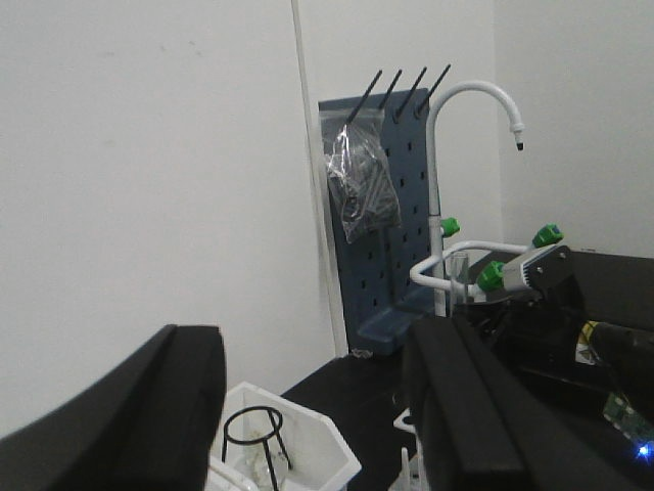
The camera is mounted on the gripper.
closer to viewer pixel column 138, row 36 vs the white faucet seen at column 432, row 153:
pixel column 138, row 36
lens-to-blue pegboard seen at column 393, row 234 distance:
46.4in
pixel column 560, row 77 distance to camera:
57.4in
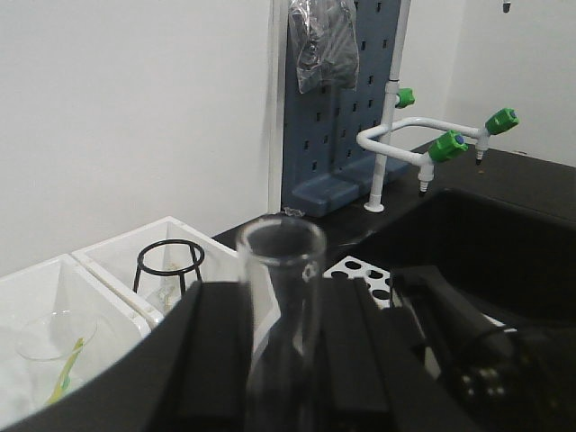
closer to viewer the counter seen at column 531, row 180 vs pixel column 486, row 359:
pixel column 486, row 359
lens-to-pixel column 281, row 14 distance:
31.7in
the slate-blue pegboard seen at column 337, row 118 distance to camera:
39.0in
